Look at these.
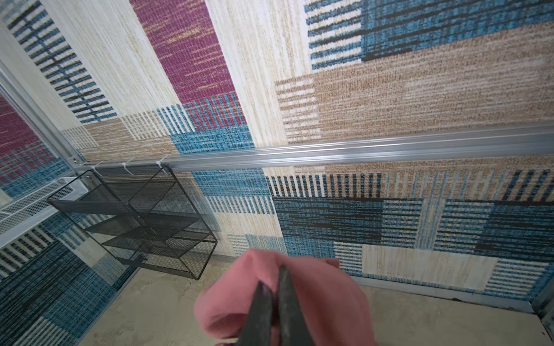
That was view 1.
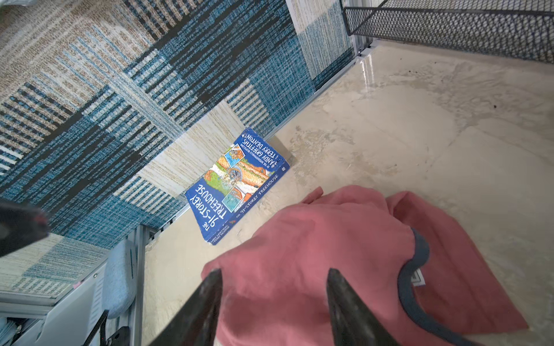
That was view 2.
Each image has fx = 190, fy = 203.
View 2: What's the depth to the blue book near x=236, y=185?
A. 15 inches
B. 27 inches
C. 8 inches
A

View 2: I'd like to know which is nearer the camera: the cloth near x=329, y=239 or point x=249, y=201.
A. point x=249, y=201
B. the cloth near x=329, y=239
B

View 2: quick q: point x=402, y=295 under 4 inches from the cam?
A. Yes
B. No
B

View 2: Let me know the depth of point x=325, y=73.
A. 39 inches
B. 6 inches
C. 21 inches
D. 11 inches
C

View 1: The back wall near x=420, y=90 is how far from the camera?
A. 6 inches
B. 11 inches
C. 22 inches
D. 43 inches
B

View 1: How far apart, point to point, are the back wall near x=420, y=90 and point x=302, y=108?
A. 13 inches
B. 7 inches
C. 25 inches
B

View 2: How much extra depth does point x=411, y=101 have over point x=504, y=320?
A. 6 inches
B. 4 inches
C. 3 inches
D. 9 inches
A

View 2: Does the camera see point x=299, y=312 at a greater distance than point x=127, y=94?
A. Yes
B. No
B

